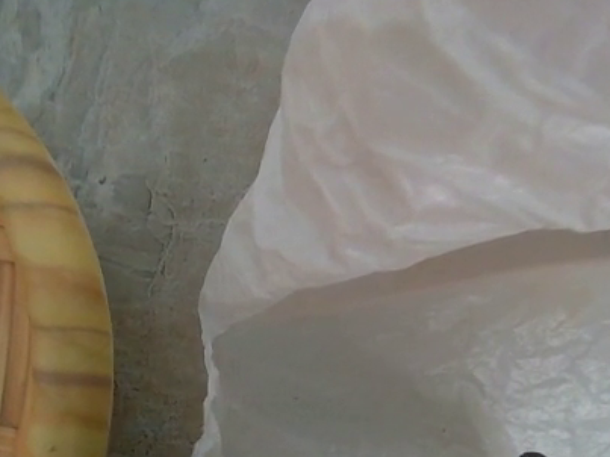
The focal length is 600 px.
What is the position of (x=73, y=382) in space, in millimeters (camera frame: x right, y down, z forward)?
(-32, 22, 84)

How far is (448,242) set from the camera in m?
0.11

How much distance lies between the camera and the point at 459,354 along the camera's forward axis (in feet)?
0.36

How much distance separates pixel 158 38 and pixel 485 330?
0.08 m

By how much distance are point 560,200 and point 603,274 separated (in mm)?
21

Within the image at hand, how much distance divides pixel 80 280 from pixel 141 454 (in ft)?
0.12

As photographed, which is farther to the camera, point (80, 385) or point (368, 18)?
point (368, 18)

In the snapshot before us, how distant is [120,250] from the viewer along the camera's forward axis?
0.11 meters

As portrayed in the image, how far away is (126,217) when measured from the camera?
0.11 meters

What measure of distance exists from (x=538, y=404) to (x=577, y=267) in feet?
0.10

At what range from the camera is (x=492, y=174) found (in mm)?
108

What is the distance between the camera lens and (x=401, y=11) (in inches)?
4.29

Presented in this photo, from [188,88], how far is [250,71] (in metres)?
0.01

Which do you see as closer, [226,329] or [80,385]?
[80,385]

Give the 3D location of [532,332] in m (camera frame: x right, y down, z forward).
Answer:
(0.045, 0.020, 0.112)

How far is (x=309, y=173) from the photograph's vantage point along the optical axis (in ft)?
0.36

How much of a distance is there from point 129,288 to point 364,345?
1.71 inches

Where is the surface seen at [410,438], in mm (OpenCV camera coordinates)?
(20, 39, 106)

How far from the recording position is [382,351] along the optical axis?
0.11 m

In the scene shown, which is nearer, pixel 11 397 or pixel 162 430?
pixel 11 397

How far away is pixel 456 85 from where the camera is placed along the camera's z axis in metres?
0.11
